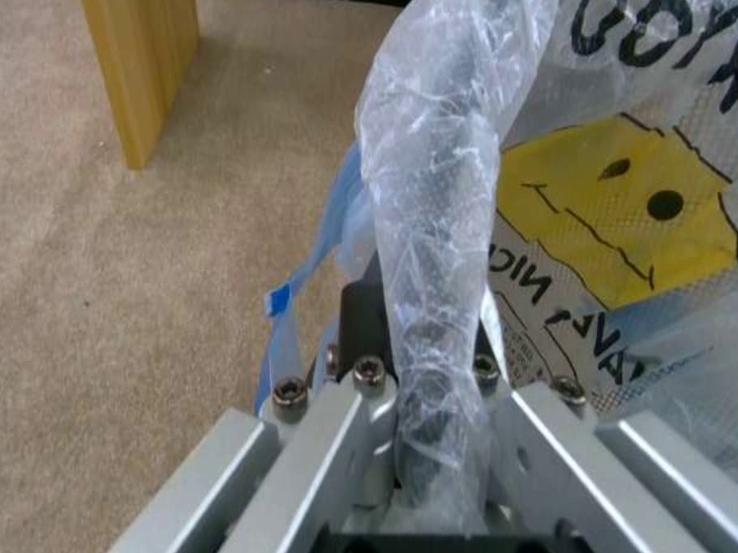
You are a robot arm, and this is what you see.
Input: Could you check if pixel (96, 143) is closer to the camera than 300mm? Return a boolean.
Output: false
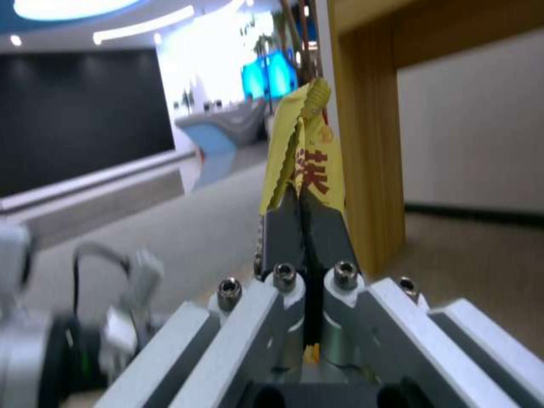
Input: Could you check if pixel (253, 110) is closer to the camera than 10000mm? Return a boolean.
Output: true
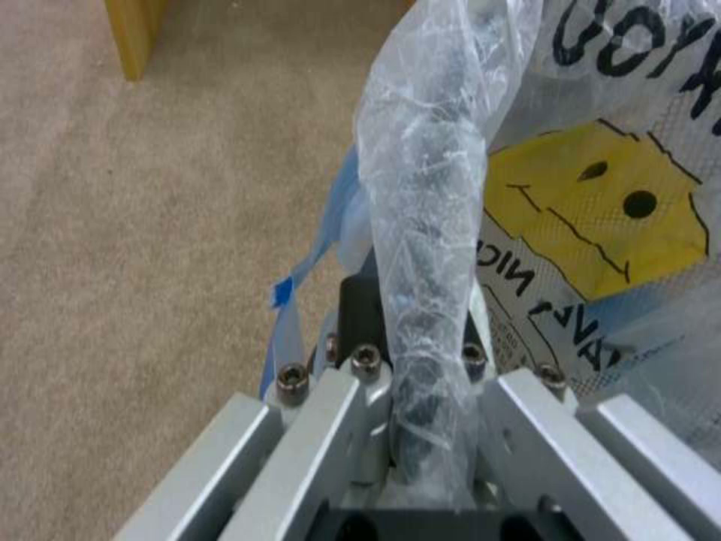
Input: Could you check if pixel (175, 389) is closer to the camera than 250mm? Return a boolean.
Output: false
